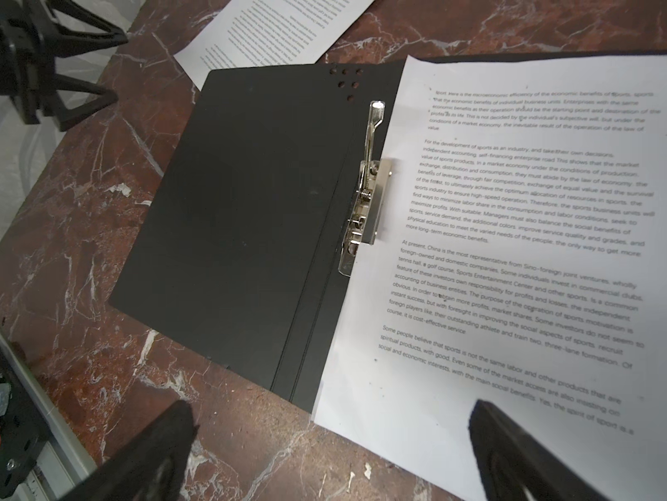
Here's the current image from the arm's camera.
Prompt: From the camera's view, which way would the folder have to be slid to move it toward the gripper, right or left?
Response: right

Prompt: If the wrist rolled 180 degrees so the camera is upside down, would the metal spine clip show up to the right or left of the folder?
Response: left

